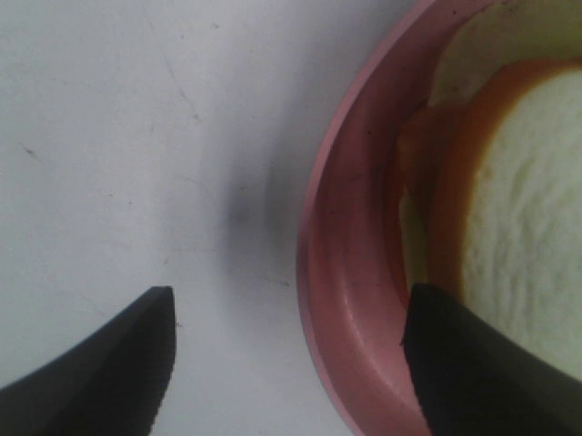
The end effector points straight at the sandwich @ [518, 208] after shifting 0.060 m to the right and 0.027 m up.
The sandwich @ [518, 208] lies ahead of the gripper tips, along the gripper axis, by 0.009 m.
